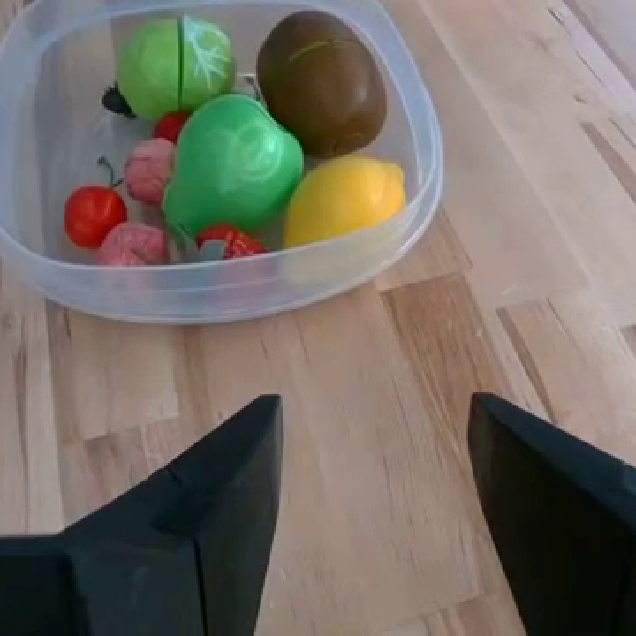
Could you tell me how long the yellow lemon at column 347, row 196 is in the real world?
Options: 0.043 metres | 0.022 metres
0.043 metres
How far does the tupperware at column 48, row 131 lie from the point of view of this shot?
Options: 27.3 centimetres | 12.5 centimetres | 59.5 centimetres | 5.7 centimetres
27.3 centimetres
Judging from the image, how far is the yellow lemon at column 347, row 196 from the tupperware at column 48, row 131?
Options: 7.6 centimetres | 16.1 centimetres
16.1 centimetres
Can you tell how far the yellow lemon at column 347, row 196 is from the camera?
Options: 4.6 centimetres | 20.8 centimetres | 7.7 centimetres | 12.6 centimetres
20.8 centimetres
